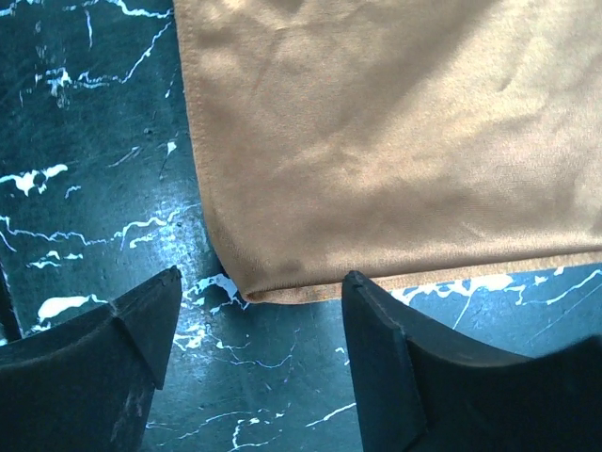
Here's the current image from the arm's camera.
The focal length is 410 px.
I need to know which is nearer the camera, point (204,153) or point (159,314).
Answer: Point (159,314)
What depth would a depth sensor at the camera report for point (559,150)?
Answer: Roughly 21 cm
Could you estimate how far point (261,191) is from the camera?
Answer: Roughly 19 cm
How far away does point (76,246) sit from the point where this was shot?
Answer: Roughly 20 cm
Report the depth value at point (309,34).
Answer: Roughly 20 cm
What depth would a depth sensor at the camera report for point (499,306)?
Answer: Roughly 22 cm
